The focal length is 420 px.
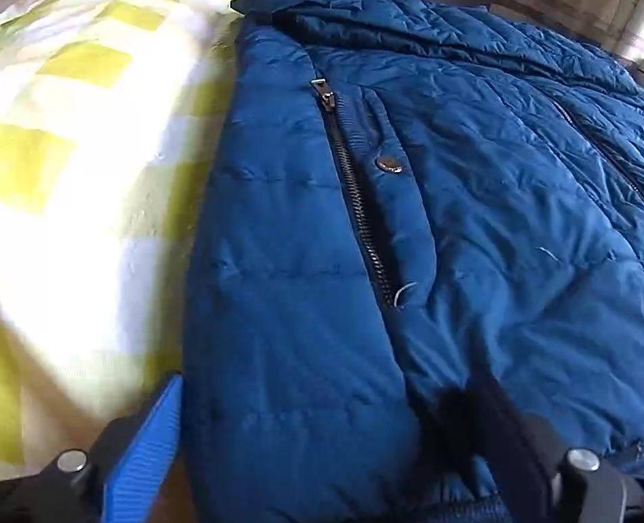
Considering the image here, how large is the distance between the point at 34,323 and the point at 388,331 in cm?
12.2

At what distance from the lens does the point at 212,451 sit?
3.95 inches

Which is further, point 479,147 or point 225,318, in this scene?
point 479,147

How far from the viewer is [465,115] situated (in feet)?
0.791

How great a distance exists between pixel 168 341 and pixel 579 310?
0.501 feet

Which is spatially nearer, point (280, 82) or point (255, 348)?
point (255, 348)

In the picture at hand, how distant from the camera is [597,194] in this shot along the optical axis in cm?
20.2

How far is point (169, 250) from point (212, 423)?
86mm

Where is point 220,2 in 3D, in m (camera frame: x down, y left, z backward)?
(-0.341, 0.134, -0.462)

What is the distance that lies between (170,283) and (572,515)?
15.1 cm

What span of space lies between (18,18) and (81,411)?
0.410 metres

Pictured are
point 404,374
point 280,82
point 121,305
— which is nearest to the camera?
point 404,374

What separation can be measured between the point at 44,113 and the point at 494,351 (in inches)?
9.64

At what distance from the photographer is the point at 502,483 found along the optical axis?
8.3cm

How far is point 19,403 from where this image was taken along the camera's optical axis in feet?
0.355

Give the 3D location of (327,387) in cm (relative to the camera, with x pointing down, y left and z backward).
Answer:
(3.5, -0.2, -11.4)

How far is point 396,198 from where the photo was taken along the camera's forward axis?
0.580 feet

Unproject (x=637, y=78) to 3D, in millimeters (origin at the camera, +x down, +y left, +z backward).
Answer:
(-391, -660, -629)

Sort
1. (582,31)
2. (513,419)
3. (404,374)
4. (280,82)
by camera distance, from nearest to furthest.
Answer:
(513,419)
(404,374)
(280,82)
(582,31)

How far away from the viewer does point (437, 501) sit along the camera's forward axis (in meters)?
0.095

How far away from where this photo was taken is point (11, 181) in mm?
149

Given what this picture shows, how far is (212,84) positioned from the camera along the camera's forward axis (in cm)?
28.8

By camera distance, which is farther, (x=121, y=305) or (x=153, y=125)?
(x=153, y=125)
